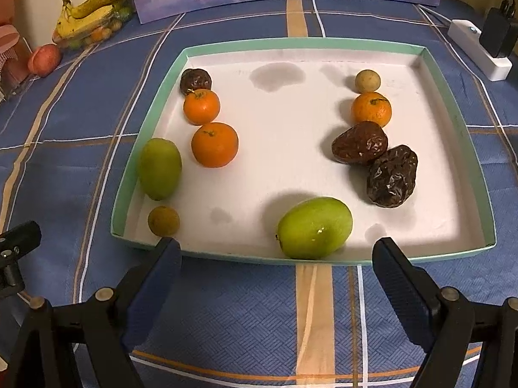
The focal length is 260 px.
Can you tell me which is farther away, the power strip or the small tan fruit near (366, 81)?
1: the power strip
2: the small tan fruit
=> 1
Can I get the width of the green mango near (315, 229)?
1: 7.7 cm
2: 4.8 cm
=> 2
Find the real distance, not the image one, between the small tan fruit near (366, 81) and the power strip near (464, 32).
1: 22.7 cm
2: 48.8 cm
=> 1
